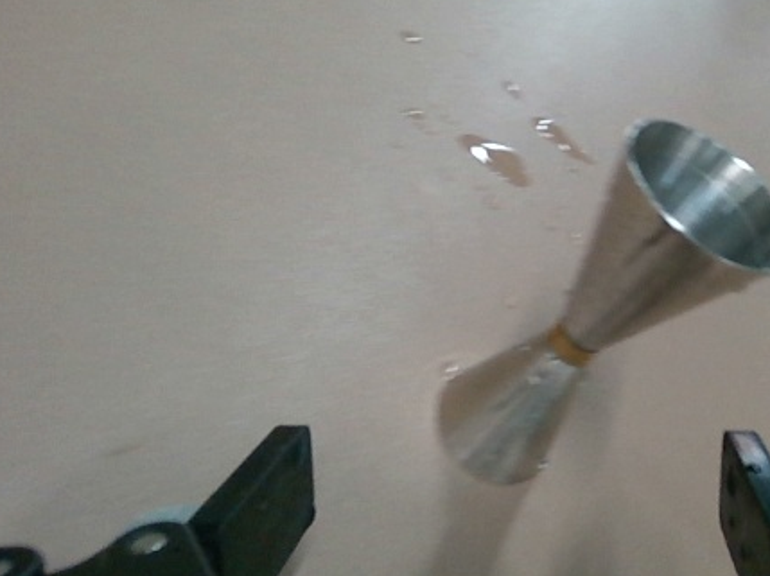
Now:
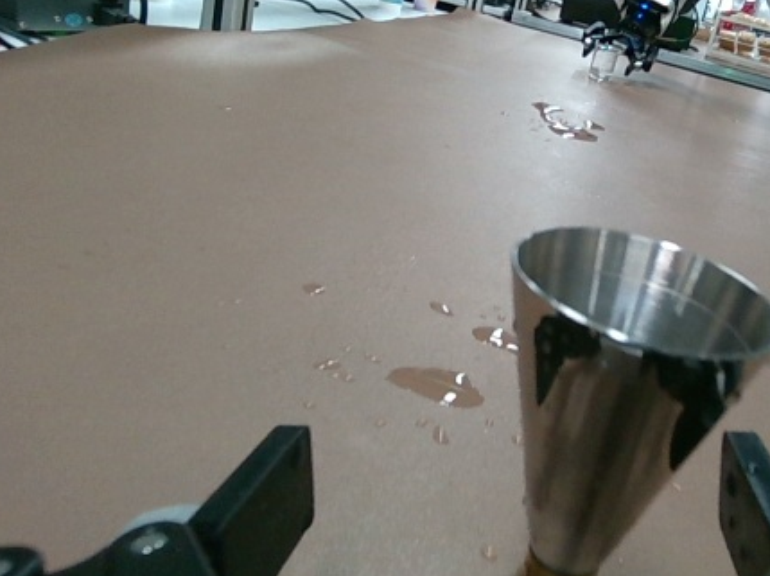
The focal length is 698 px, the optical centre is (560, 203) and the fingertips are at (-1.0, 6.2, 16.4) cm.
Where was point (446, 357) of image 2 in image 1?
[508, 136]
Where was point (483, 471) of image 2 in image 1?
[520, 240]
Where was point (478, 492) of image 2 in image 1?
[513, 255]
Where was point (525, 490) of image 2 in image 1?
[572, 285]
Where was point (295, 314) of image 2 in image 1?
[390, 58]
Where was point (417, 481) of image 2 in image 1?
[467, 233]
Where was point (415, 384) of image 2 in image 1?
[480, 153]
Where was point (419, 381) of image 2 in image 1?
[483, 150]
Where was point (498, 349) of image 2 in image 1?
[550, 142]
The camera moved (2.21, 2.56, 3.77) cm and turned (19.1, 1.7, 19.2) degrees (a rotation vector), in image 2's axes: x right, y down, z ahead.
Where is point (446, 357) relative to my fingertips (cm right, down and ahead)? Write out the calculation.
Match in image 1: (508, 136)
Lens distortion: small
Corrected for the turn = (508, 136) rotated by (-19.1, -1.7, -19.2) degrees = (506, 393)
Parallax in x = 506 − 446 = 60 px
Pixels from centre = 506 − 560 = -54 px
Depth = (focal length × move right − pixels from centre × move ahead) ÷ parallax = (698 × 2.21 − (-54) × 3.77) ÷ 60 = (1542.58 − (-203.58)) ÷ 60 = 1746.16 ÷ 60 = 29.1 cm
Right of the camera = (x − centre x) × depth ÷ focal length = (446 − 560) × 29.1 ÷ 698 = -4.8 cm
Down from the camera = (y − centre y) × depth ÷ focal length = (357 − 203) × 29.1 ÷ 698 = 6.4 cm
Offset = (right, down, depth) − fingertips = (-4.8, 6.4, 29.1) − (-1.0, 6.2, 16.4) = (-3.8, 0.2, 12.7) cm
Between the fingers? no
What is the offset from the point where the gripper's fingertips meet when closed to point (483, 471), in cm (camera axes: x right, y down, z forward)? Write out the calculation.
Match in image 1: (520, 240)
Lens distortion: small
Corrected for the turn = (520, 240) rotated by (-19.1, -1.7, -19.2) degrees = (552, 499)
Parallax in x = 552 − 483 = 69 px
Pixels from centre = 552 − 560 = -8 px
Depth = (focal length × move right − pixels from centre × move ahead) ÷ parallax = (698 × 2.21 − (-8) × 3.77) ÷ 69 = (1542.58 − (-30.16)) ÷ 69 = 1572.74 ÷ 69 = 22.8 cm
Right of the camera = (x − centre x) × depth ÷ focal length = (483 − 560) × 22.8 ÷ 698 = -2.5 cm
Down from the camera = (y − centre y) × depth ÷ focal length = (471 − 203) × 22.8 ÷ 698 = 8.8 cm
Offset = (right, down, depth) − fingertips = (-2.5, 8.8, 22.8) − (-1.0, 6.2, 16.4) = (-1.5, 2.6, 6.4) cm
Between the fingers? no
